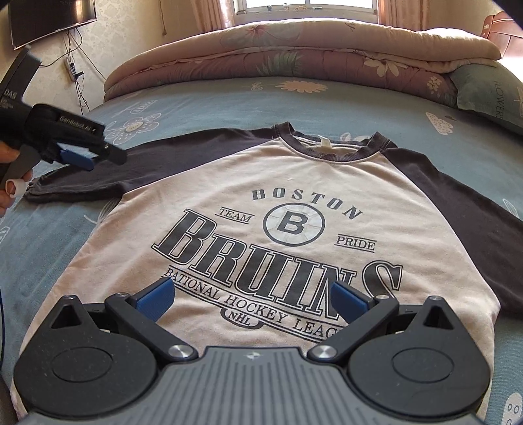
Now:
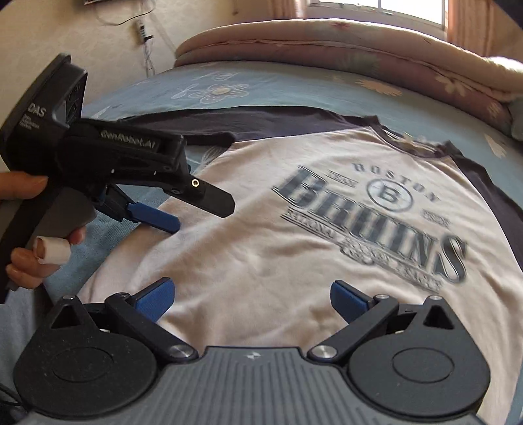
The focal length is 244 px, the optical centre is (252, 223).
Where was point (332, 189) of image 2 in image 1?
[221, 232]
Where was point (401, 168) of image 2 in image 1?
[314, 182]
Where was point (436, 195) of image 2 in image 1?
[358, 209]
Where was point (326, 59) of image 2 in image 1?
[245, 67]
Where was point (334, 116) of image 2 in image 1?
[240, 134]
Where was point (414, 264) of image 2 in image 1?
[320, 316]
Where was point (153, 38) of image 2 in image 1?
[84, 73]
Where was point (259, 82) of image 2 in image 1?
[172, 108]
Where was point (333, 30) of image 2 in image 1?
[249, 35]
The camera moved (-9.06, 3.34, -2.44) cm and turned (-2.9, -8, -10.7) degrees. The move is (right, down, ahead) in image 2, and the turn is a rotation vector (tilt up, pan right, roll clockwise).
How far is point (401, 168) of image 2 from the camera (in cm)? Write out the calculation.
Match in image 1: (314, 182)
Lens distortion: too large to triangulate
Estimated depth: about 29.6 cm
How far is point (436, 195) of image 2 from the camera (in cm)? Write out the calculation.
Match in image 1: (358, 209)
Lens distortion: too large to triangulate
Estimated depth: about 24.9 cm
